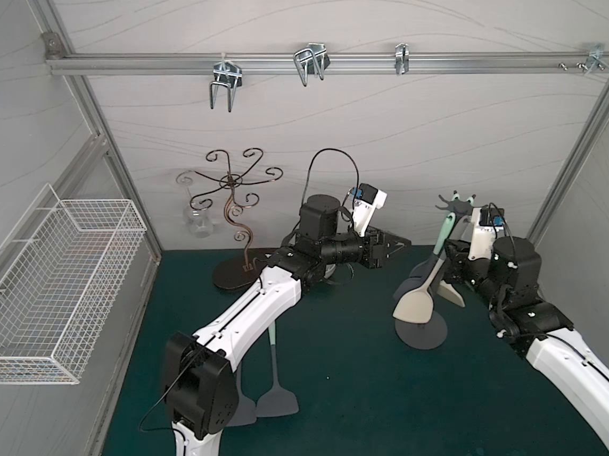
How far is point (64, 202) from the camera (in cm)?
77.4
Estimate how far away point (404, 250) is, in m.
0.740
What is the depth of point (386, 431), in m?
0.885
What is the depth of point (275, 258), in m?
0.637
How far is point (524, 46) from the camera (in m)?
0.835
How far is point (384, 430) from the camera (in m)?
0.883
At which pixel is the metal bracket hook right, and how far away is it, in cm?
(596, 53), 78.0 cm
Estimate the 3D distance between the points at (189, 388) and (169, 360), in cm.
4.9
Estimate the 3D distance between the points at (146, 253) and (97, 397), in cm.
47.9
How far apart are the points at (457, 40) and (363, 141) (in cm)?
28.9
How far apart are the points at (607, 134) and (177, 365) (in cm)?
107.3
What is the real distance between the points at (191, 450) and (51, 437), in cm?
41.9
